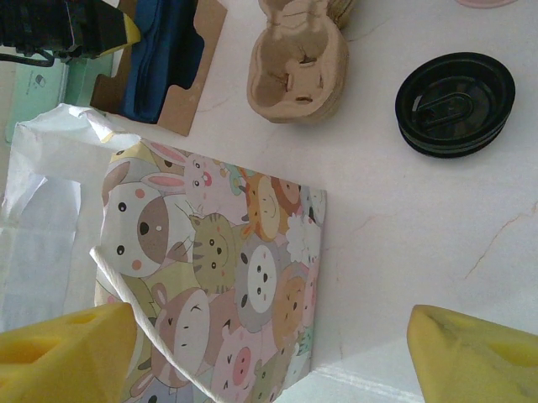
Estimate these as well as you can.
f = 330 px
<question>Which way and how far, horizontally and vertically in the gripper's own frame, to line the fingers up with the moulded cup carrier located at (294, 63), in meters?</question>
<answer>Move the gripper 0.027 m to the right and 0.044 m up.</answer>
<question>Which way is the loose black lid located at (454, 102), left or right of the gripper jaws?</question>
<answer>Looks like right.</answer>
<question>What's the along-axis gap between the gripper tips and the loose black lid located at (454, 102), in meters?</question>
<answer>Approx. 0.236 m.</answer>
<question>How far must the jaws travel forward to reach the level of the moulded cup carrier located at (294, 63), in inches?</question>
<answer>Approx. 13.6 in.</answer>
